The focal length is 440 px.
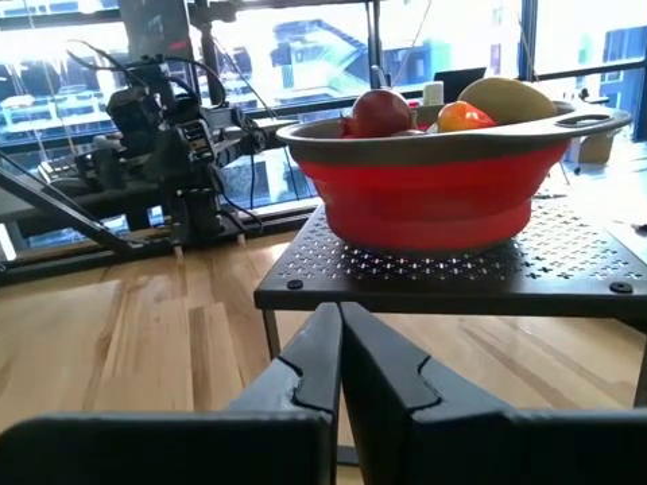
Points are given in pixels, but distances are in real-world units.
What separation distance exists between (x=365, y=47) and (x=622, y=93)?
9.982 feet

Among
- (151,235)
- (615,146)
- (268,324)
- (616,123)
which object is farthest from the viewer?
(615,146)

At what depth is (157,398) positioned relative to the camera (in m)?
0.382

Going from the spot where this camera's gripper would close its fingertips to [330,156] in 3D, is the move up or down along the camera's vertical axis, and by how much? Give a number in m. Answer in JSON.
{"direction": "up", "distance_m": 0.065}

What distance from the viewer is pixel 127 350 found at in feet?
1.511

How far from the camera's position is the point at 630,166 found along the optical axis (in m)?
4.152

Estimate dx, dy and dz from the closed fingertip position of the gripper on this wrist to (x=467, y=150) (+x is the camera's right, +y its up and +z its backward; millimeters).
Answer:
(64, 63, -107)

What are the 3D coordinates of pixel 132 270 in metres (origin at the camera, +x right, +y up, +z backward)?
(-0.304, -0.044, -0.680)

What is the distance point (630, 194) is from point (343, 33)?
8.551ft

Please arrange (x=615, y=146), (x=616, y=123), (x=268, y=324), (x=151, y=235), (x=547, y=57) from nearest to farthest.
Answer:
(x=616, y=123) < (x=268, y=324) < (x=151, y=235) < (x=547, y=57) < (x=615, y=146)

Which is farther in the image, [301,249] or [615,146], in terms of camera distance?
[615,146]

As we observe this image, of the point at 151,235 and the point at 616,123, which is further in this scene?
the point at 151,235

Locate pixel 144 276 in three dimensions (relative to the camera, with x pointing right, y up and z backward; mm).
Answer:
(-272, -52, -651)

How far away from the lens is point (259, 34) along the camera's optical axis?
3623 mm

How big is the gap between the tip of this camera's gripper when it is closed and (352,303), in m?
0.006

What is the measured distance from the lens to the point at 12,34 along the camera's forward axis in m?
3.031

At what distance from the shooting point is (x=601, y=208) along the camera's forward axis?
3.167 m

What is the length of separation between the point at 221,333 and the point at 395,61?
4.003 metres

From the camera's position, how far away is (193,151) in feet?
1.860

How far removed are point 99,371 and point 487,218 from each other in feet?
1.281

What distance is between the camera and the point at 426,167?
22.4cm

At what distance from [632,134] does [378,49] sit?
3.284m

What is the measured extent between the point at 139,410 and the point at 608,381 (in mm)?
388

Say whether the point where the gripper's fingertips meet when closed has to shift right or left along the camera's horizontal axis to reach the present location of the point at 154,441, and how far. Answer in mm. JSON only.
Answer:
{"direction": "left", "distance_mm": 19}

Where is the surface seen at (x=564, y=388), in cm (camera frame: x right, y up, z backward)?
(19.0, -11.6, -35.3)

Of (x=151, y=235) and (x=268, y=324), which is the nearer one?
(x=268, y=324)

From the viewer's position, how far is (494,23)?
13.541ft
